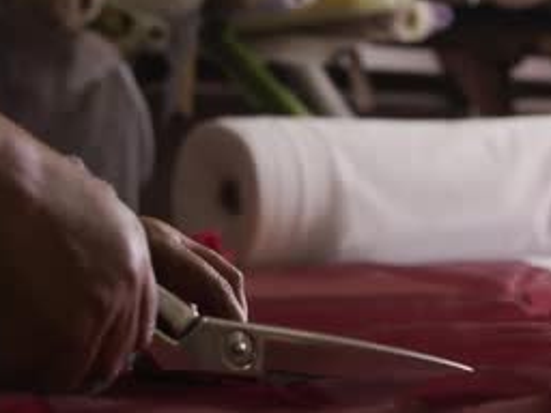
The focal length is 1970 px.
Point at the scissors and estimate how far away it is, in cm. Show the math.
Pixel: (274, 351)
Edges: (158, 334), (468, 368)
Size in pixels = √((468 - 158)² + (368 - 334)²) = 312 px
Physical size ≈ 15.0 cm
Distance from the camera = focal length × physical size / size in pixels = 1970 × 15.0 / 312 = 94.7 cm
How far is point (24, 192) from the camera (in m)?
0.84
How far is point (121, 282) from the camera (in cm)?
85.6
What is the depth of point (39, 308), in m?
0.85
